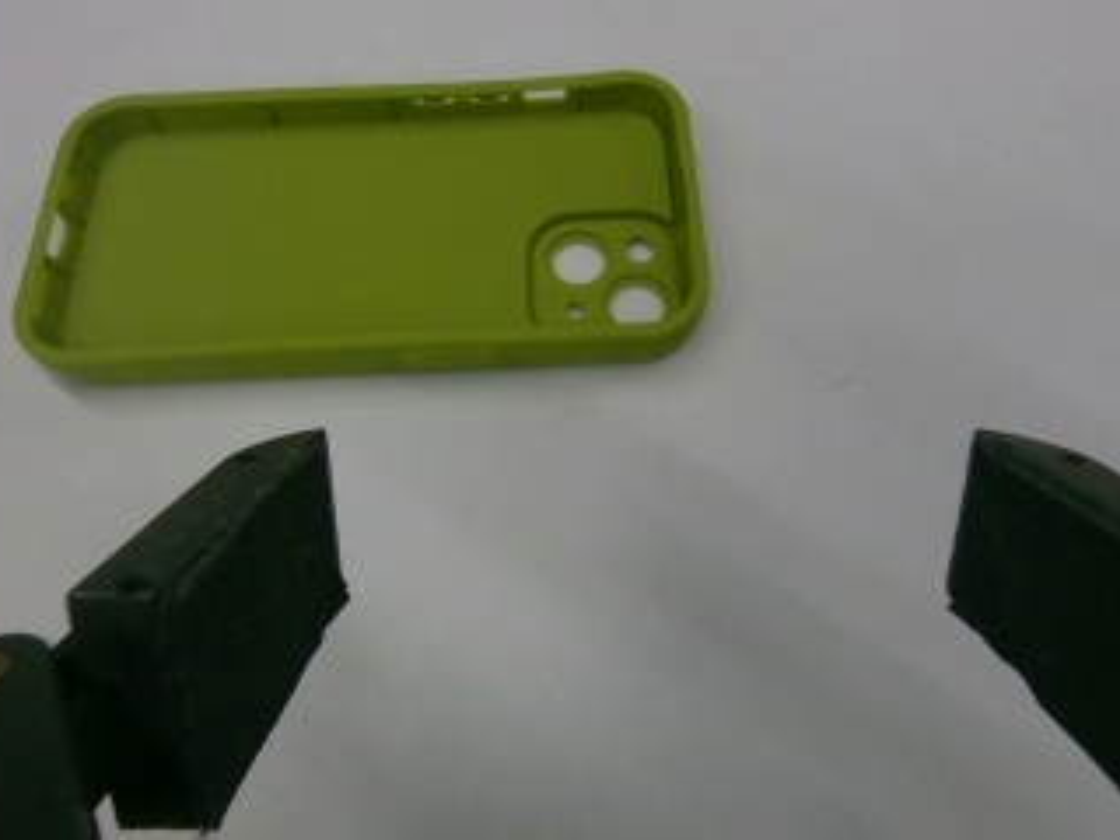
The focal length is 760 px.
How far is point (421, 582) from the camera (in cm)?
15.5
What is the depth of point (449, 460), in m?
0.165
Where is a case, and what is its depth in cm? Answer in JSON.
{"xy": [365, 236], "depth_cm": 18.5}
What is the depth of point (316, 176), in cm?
19.2
